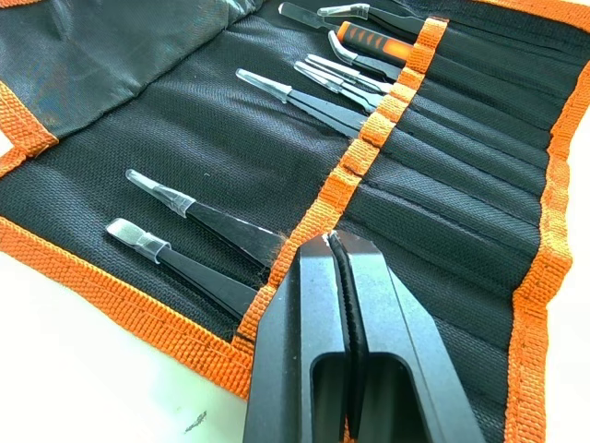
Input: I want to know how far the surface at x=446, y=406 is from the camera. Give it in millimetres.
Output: 52 mm.
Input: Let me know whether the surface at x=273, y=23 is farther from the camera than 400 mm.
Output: No.
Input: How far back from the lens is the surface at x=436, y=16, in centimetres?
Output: 16.5 cm.
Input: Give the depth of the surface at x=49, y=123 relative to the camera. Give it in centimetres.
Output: 11.3 cm.
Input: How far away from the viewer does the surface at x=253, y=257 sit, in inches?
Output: 4.1 in.
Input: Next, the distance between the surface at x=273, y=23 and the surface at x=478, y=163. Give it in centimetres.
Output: 11.2 cm.
